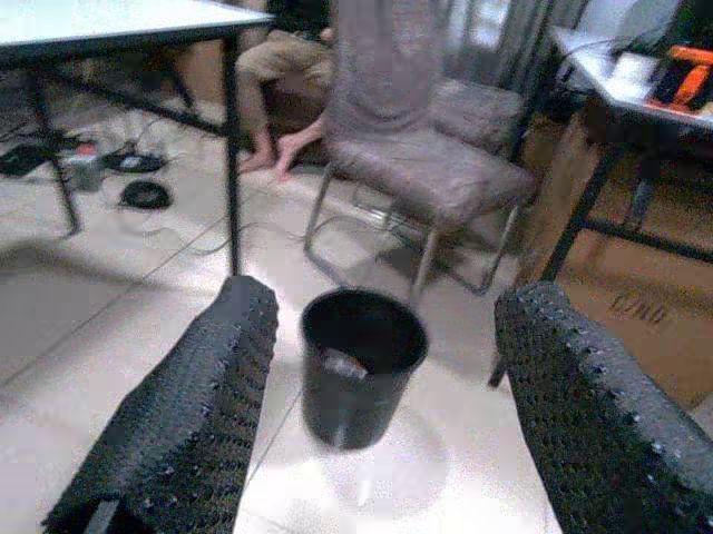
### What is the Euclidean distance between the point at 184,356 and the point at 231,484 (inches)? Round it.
Straight line: 1 inch.

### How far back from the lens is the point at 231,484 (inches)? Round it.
It's roughly 3 inches from the lens.

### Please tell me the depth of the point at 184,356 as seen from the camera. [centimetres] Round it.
About 7 centimetres from the camera.

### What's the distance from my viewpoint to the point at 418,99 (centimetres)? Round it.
That's 128 centimetres.

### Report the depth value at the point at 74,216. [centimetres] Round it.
137 centimetres, roughly.

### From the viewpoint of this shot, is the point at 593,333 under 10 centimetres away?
Yes

